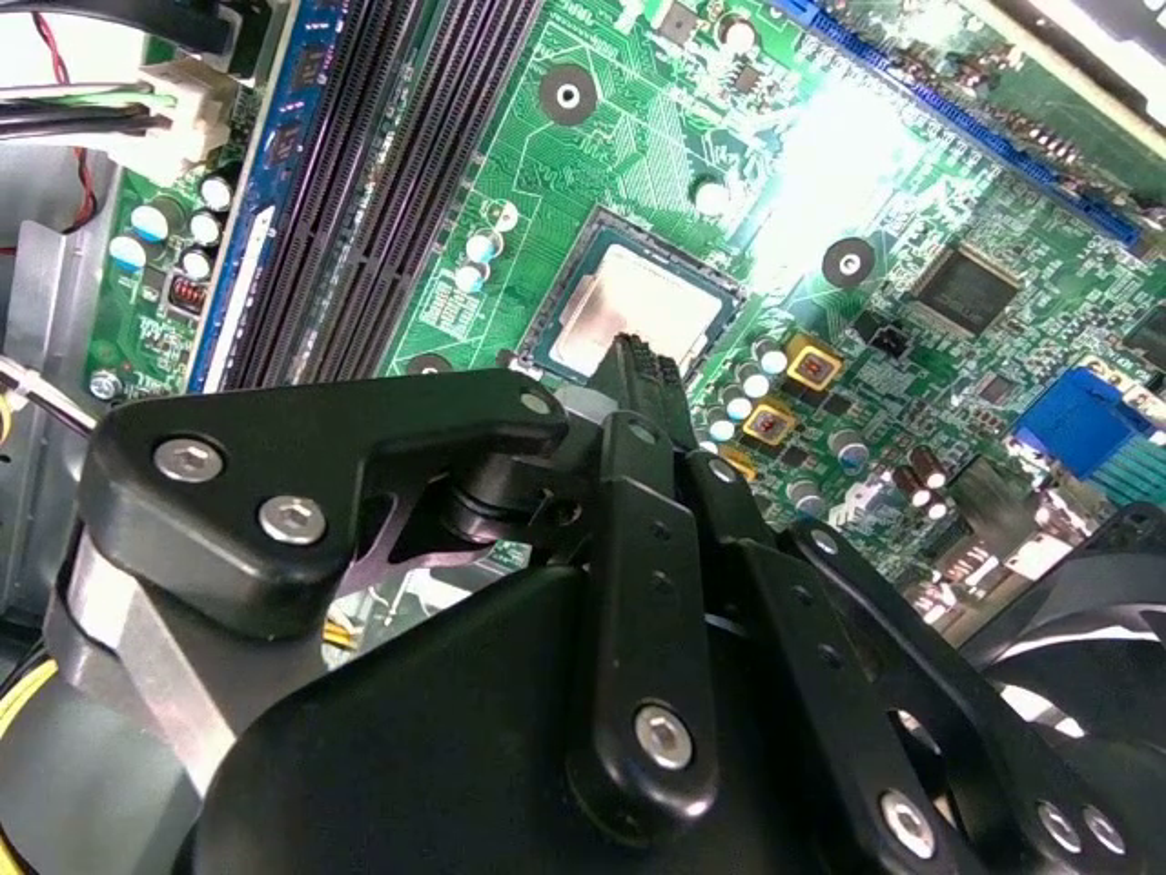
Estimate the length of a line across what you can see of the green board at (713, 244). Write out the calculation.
Actual span ≈ 15.4 cm
Opposite edges: (483, 151), (1049, 380)
Span in pixels = sqrt((1049 - 483)^2 + (380 - 151)^2) = 611 px
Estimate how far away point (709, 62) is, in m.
0.149
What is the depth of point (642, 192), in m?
0.163
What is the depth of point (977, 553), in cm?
20.8
